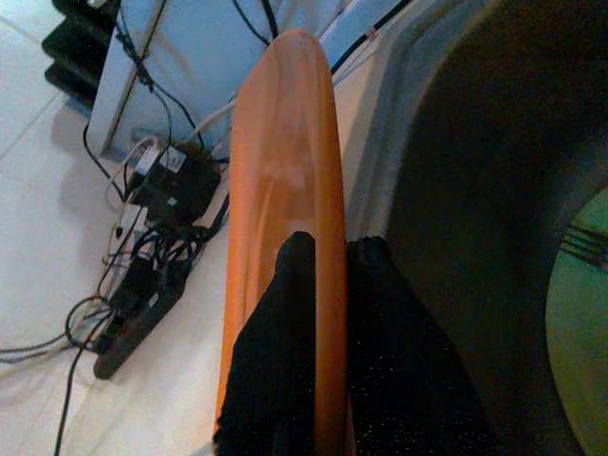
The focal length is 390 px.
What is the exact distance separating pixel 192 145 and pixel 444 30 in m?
0.488

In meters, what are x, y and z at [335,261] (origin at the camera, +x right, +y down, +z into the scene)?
(0.006, 0.008, 0.074)

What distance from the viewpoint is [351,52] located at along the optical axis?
0.406 meters

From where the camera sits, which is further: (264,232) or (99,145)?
(99,145)

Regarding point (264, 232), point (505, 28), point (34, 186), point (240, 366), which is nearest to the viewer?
point (240, 366)

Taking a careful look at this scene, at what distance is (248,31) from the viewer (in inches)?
17.39

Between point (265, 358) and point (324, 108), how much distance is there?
0.056m

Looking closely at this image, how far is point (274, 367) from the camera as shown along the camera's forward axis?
2.36 inches

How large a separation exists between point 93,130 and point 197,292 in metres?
0.456

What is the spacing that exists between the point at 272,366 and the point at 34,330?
767mm

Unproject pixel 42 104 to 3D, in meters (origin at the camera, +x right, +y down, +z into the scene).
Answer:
(-0.519, -0.232, 0.753)

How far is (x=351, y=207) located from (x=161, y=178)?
0.450 m

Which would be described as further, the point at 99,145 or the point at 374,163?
the point at 99,145

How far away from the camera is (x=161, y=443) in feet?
1.068

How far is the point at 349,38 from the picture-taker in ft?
1.359

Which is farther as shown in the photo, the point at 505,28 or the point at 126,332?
the point at 126,332

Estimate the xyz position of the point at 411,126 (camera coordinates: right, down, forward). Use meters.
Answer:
(0.077, -0.067, 0.269)

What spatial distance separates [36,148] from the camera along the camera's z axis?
2.398 feet

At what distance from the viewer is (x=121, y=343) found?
56.0 cm

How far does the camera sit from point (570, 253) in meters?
0.289

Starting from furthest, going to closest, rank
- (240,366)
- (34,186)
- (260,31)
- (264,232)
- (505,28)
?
1. (34,186)
2. (260,31)
3. (505,28)
4. (264,232)
5. (240,366)

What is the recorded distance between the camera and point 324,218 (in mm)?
79

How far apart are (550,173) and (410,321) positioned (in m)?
0.301
